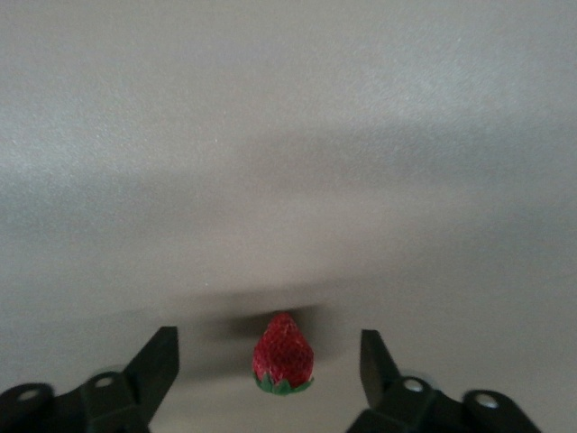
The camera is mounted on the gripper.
The distance between the lens and the small red strawberry is 16.1 centimeters.
Measured across, the small red strawberry comes to 3.0 centimeters.
